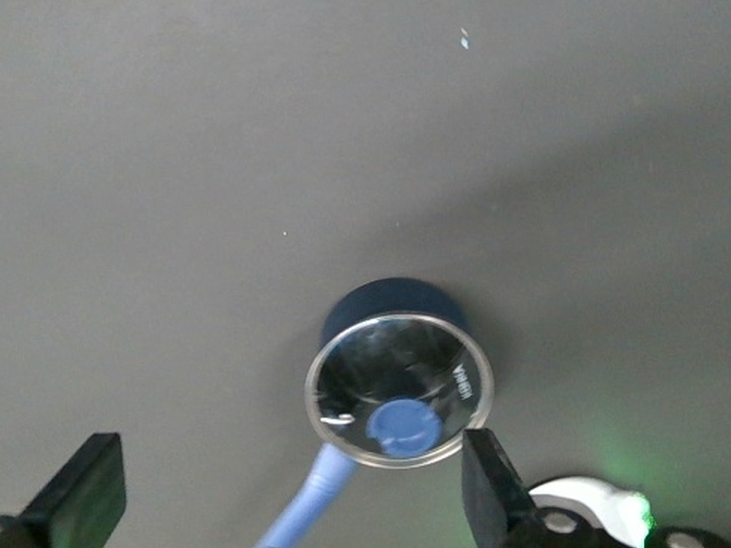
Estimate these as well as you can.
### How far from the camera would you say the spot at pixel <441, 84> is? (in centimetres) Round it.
The depth is 51 centimetres.

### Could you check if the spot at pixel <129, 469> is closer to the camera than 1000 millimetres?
yes

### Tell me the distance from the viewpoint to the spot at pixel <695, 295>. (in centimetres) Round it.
I'd estimate 60 centimetres.

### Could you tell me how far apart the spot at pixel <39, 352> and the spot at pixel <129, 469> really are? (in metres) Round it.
It's about 0.18 metres.

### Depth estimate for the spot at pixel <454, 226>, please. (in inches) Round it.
I'd estimate 22 inches.

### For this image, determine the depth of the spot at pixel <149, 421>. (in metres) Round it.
Estimated at 0.65 metres.

